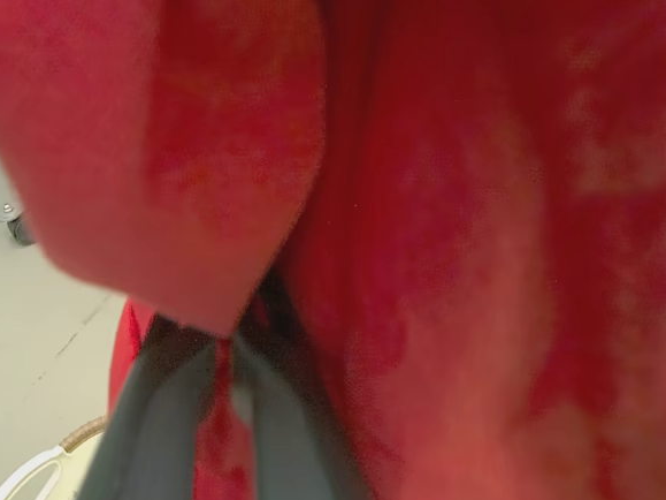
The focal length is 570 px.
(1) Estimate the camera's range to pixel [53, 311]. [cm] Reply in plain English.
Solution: From the viewpoint of this photo, pixel [53, 311] is 71.9 cm away.
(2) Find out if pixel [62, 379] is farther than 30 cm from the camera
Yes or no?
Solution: yes
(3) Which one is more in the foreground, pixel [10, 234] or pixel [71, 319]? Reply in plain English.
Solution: Of pixel [10, 234] and pixel [71, 319], the one in front from the camera's view is pixel [71, 319].
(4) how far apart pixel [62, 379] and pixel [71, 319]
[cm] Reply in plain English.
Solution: A string stretched from pixel [62, 379] to pixel [71, 319] would measure 9.7 cm.
